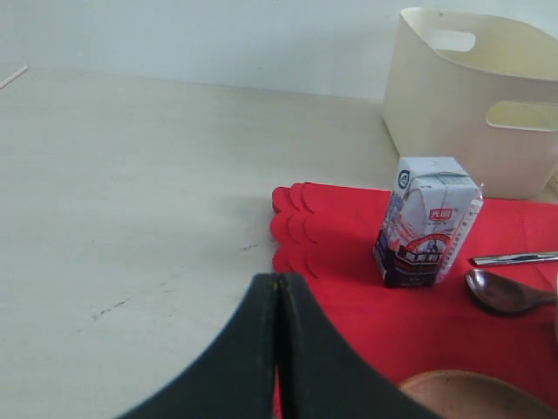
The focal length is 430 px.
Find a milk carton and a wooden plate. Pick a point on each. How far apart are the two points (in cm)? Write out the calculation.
Milk carton: pixel (434, 195), depth ~ 29.2 cm
Wooden plate: pixel (458, 394), depth ~ 27.6 cm
Difference across the image ~ 12.6 cm
Depth difference = 29.2 - 27.6 = 1.6 cm
Straight-line distance = sqrt(difference across the image**2 + depth difference**2) = sqrt(12.6**2 + 1.6**2) = 12.7 cm
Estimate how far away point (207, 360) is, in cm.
7.4
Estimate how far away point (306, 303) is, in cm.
9.7
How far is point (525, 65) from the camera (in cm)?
56.9
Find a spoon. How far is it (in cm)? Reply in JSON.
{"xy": [506, 296], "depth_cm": 34.8}
